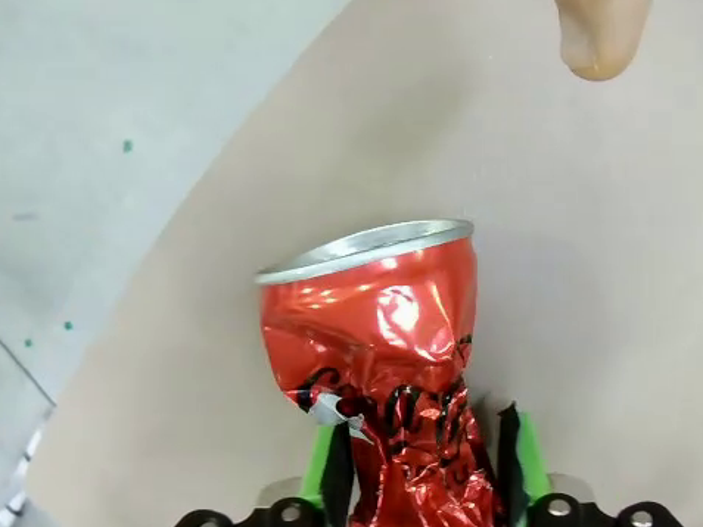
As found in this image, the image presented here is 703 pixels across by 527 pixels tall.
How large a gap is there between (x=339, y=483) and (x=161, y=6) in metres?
0.834

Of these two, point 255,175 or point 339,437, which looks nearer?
point 339,437

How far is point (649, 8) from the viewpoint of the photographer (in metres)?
0.133

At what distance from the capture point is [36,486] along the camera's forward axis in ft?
0.579

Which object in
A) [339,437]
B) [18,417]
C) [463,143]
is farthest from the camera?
[18,417]

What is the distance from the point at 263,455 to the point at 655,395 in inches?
5.17

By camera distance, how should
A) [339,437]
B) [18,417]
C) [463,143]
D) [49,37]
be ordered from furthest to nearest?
[18,417]
[49,37]
[463,143]
[339,437]

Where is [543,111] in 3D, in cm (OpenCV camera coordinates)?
(5.4, -4.4, 14.2)

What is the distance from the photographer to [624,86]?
0.456 ft

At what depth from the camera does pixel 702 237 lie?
0.143 metres

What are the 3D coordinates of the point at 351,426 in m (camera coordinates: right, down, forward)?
(0.000, 0.039, 0.126)

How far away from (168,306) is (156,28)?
73.3 centimetres

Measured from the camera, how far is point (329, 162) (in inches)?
5.87

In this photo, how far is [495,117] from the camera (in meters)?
0.144

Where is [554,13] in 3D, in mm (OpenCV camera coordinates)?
(58, -74, 137)

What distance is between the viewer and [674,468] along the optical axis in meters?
0.156

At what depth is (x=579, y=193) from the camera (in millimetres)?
145

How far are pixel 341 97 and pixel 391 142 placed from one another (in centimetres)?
1.9

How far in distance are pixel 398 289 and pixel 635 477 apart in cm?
11.9

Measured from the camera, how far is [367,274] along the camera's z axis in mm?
117

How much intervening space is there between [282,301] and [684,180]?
12.4 centimetres

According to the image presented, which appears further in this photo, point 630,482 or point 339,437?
point 630,482

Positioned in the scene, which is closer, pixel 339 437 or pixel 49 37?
pixel 339 437
